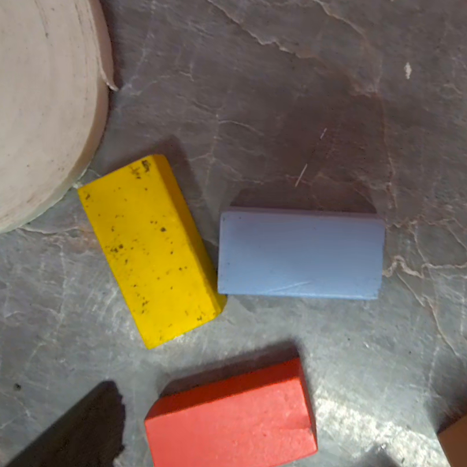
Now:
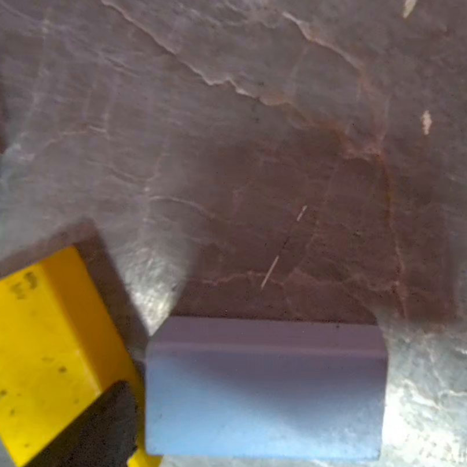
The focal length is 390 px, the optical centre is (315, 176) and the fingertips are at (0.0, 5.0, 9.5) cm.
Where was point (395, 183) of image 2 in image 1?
[387, 112]
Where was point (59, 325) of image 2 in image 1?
[162, 197]
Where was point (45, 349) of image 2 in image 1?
[152, 215]
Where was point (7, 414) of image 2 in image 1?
[123, 262]
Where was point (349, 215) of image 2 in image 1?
[356, 135]
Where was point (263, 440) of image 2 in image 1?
[299, 284]
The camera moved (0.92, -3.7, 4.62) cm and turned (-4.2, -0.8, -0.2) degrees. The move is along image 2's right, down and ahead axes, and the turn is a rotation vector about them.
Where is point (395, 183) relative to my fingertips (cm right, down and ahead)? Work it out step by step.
Same point in image 1: (387, 112)
Lens distortion: small
Without the rotation = (387, 112) rotated by (4.2, 0.8, 0.2) degrees = (394, 82)
Shift in y = 82 - 183 = -101 px
Pixels from centre = 82 - 176 = -94 px
Depth = (focal length * move down - pixels from centre * move ahead) / shift = (390 * (-3.7) - (-94) * 4.62) / (-101) = (-1443 - (-434.28)) / (-101) = -1008.72 / (-101) = 10.0 cm
Right of the camera = (x - centre x) * depth / focal length = (395 - 315) * 10.0 / 390 = 2.1 cm
Down from the camera = (y - centre y) * depth / focal length = (183 - 176) * 10.0 / 390 = 0.2 cm
From the fingertips = (right, down, depth) - fingertips = (2.1, 0.2, 10.0) - (0.0, 5.0, 9.5) = (2.1, -4.8, 0.5) cm
Is that point where the fingertips would close? no
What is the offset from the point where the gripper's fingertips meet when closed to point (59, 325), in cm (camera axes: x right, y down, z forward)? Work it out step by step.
Same point in image 1: (162, 197)
Lens distortion: small
Without the rotation = (162, 197) rotated by (4.2, 0.8, 0.2) degrees = (168, 168)
Shift in y = 168 - 325 = -157 px
Pixels from centre = 168 - 176 = -8 px
Depth = (focal length * move down - pixels from centre * move ahead) / shift = (390 * (-3.7) - (-8) * 4.62) / (-157) = (-1443 - (-36.96)) / (-157) = -1406.04 / (-157) = 9.0 cm
Right of the camera ~ -6.0 cm
Down from the camera ~ 3.2 cm
From the fingertips = (right, down, depth) - fingertips = (-6.0, 3.2, 9.0) - (0.0, 5.0, 9.5) = (-6.0, -1.8, -0.5) cm
Is that point where the fingertips would close? no
